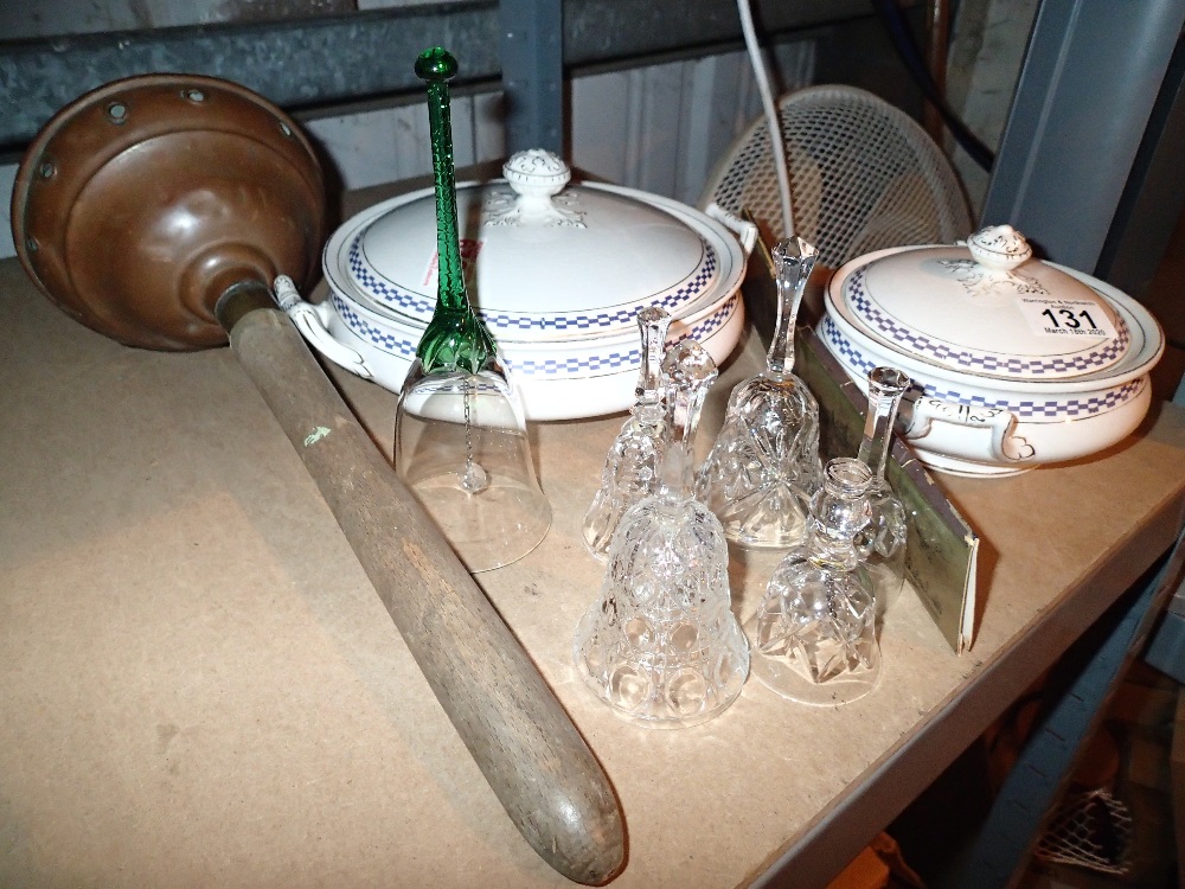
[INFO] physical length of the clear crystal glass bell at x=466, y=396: 10.3 inches
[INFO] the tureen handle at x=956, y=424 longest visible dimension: 2.5 inches
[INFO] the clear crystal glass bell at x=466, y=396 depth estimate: 23.3 inches
